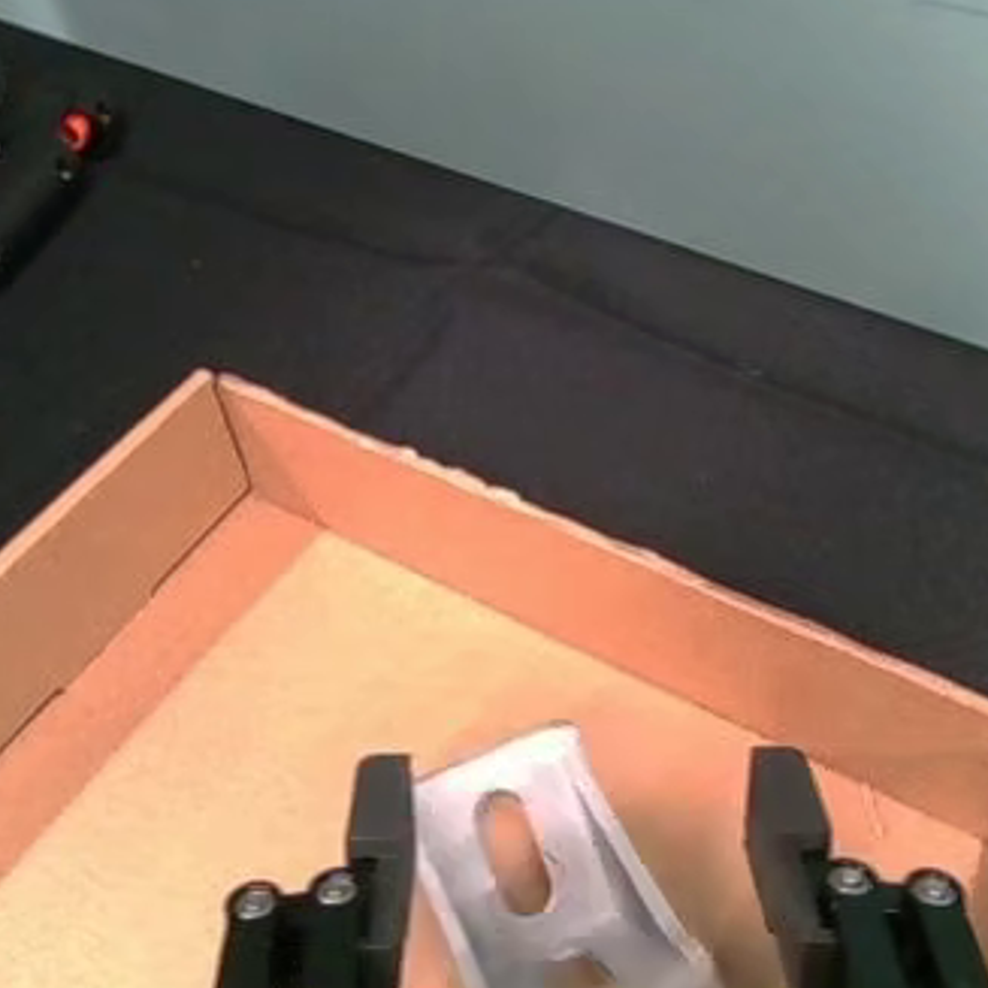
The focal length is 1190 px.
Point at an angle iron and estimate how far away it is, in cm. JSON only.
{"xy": [551, 904], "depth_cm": 20.3}
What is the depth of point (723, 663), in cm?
23.7
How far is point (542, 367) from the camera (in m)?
0.326
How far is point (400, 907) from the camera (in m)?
0.139
